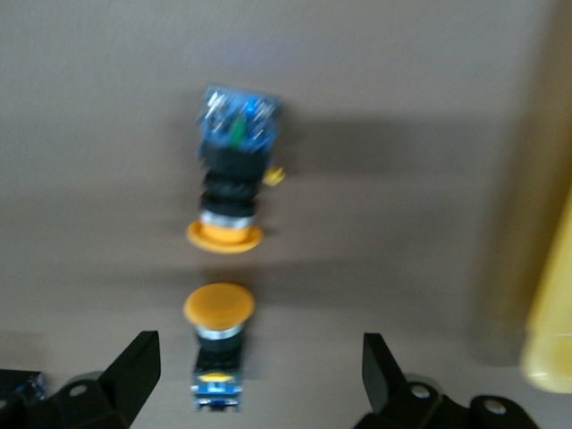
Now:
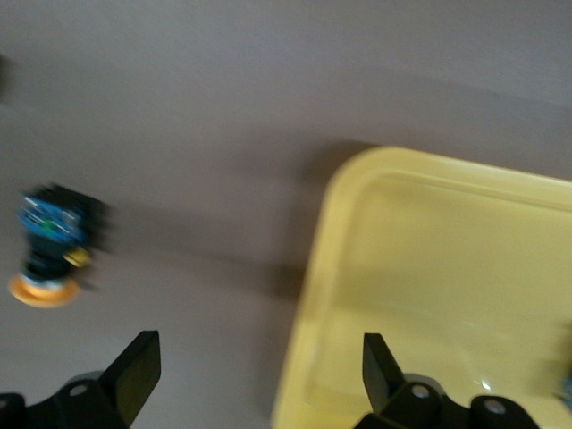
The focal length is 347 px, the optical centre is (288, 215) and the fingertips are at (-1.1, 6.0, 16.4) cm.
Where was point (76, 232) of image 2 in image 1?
[271, 134]
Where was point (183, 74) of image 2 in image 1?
out of view
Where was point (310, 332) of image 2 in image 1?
out of view
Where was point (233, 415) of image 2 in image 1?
[445, 368]
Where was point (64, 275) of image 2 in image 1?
[249, 208]
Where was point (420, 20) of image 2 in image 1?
out of view
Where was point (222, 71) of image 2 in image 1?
out of view
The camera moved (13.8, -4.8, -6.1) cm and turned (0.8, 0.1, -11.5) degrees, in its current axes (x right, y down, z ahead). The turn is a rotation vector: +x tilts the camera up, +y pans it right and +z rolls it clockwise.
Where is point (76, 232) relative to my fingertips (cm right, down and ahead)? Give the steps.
In image 1: (271, 134)
Lens distortion: small
Without the rotation = (271, 134) rotated by (-0.8, -0.1, 11.5) degrees = (286, 137)
Shift in x = 286 - 76 = 210 px
Pixels from centre = 286 - 288 = -2 px
Depth = (focal length * move right - pixels from centre * move ahead) / shift = (347 * 13.8 - (-2) * (-6.1)) / 210 = (4788.6 - 12.2) / 210 = 4776.4 / 210 = 22.7 cm
Right of the camera = (x - centre x) * depth / focal length = (76 - 288) * 22.7 / 347 = -13.9 cm
Down from the camera = (y - centre y) * depth / focal length = (232 - 215) * 22.7 / 347 = 1.1 cm
Offset = (right, down, depth) - fingertips = (-13.9, 1.1, 22.7) - (-1.1, 6.0, 16.4) = (-12.8, -4.9, 6.3) cm
Between the fingers? no
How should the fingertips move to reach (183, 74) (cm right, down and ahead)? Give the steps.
In image 1: out of view, so can't triangulate
Depth ~ 21.5 cm
Right of the camera = (x - centre x) * depth / focal length = (183 - 288) * 21.5 / 347 = -6.5 cm
Down from the camera = (y - centre y) * depth / focal length = (74 - 215) * 21.5 / 347 = -8.7 cm
Offset = (right, down, depth) - fingertips = (-6.5, -8.7, 21.5) - (-1.1, 6.0, 16.4) = (-5.4, -14.7, 5.1) cm
Between the fingers? no
